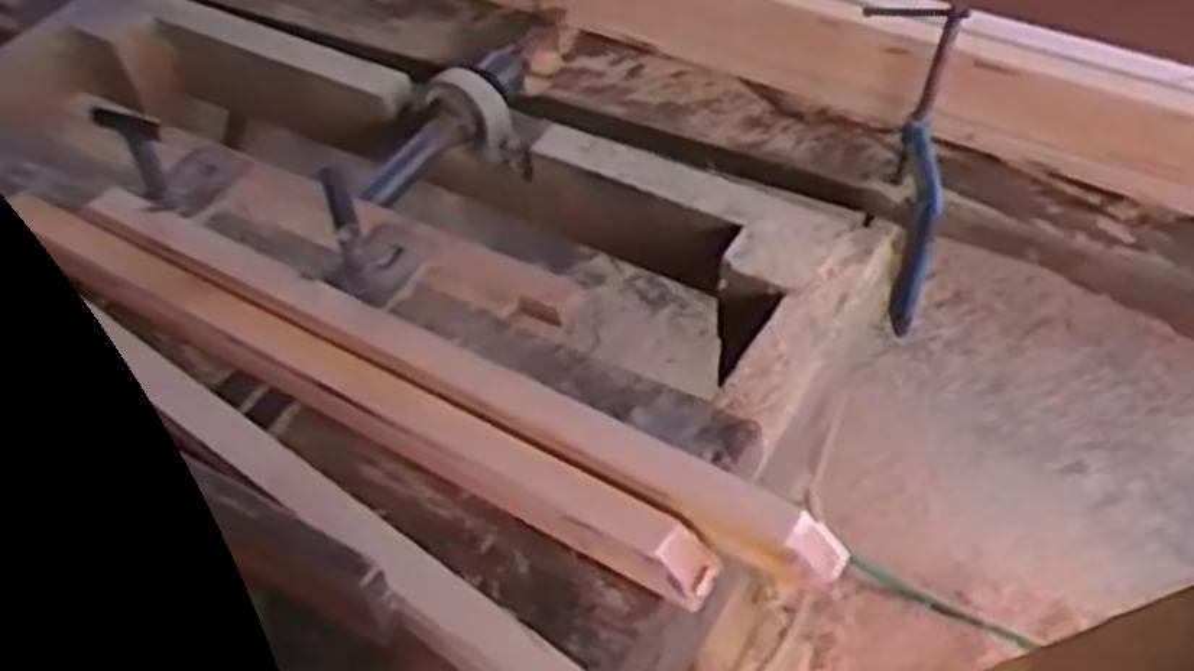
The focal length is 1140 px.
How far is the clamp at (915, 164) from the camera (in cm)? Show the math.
Opposite edges: (902, 8), (902, 337)
True span ≈ 33.6 cm
Span in the image = 337 − 8 = 329 px
Depth = focal length × true span ÷ span in the image = 1140 × 33.6 ÷ 329 = 116.4 cm
